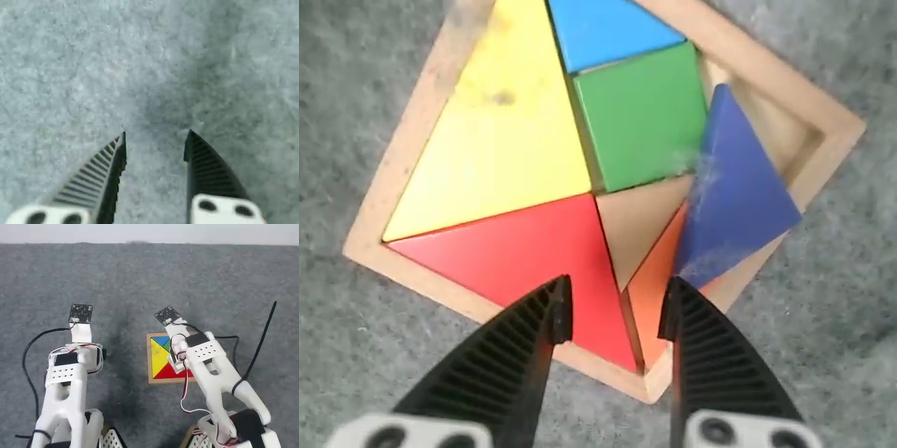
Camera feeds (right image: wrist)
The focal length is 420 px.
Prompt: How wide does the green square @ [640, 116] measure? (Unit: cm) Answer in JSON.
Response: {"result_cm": 3.4}

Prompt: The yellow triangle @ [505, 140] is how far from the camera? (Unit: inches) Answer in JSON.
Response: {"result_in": 4.9}

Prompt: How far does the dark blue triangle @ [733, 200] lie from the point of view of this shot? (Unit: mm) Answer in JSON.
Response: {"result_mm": 126}

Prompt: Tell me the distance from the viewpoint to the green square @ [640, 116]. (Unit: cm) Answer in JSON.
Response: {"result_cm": 12.4}

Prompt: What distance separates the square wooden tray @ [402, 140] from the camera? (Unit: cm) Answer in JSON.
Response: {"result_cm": 12.4}

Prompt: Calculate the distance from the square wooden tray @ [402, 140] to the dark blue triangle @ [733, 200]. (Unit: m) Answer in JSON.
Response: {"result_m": 0.099}

